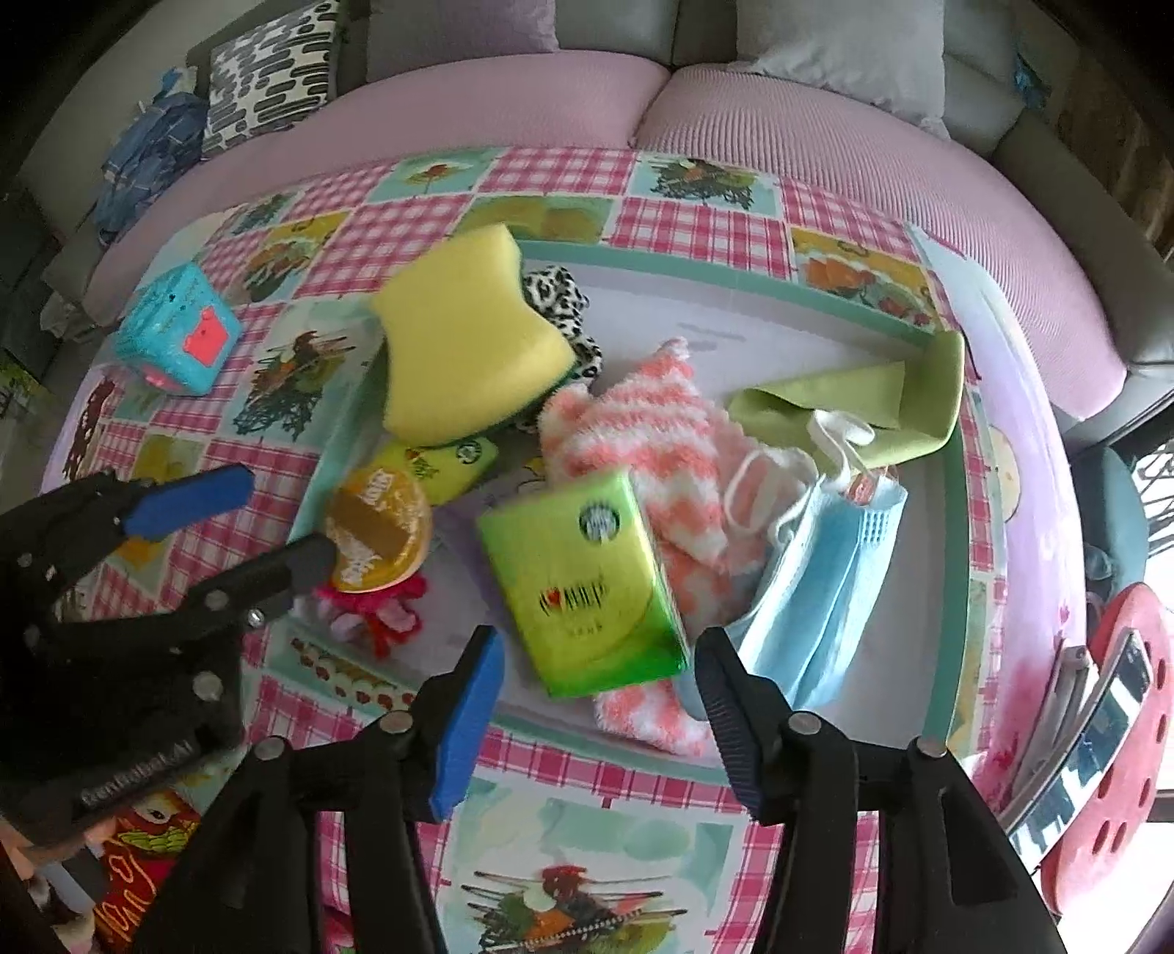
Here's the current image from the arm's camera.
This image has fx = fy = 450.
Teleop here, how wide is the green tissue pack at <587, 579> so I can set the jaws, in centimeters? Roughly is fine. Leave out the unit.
5
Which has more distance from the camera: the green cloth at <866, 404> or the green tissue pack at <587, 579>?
green cloth
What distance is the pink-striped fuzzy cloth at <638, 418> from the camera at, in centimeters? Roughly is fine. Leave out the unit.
14
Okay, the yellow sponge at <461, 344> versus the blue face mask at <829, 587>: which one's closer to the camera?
blue face mask
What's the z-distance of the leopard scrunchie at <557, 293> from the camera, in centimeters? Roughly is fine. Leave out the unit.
20
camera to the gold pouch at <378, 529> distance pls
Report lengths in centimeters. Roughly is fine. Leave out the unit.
16
